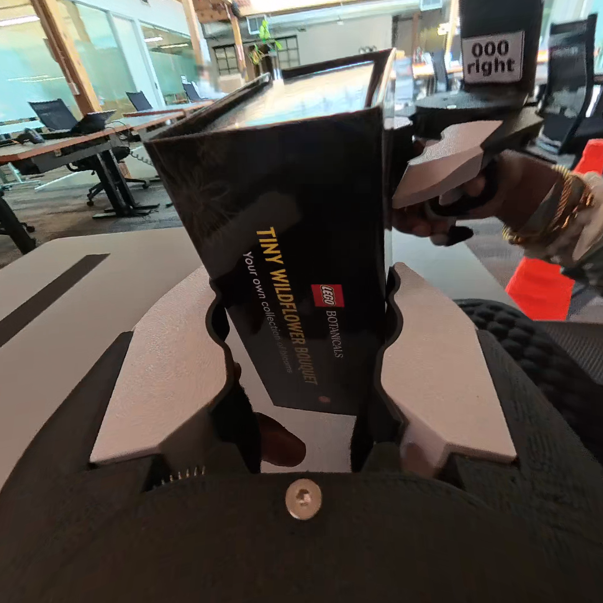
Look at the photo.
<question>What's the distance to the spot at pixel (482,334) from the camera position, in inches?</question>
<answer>3.4 in.</answer>
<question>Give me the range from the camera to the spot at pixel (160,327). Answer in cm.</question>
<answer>9.2 cm.</answer>
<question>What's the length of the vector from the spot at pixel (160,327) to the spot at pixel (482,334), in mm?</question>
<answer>92 mm.</answer>
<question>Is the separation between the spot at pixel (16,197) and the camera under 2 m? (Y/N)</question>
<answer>N.</answer>
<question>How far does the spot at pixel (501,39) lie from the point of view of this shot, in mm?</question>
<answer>186 mm.</answer>
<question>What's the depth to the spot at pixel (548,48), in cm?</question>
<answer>179.8 cm.</answer>
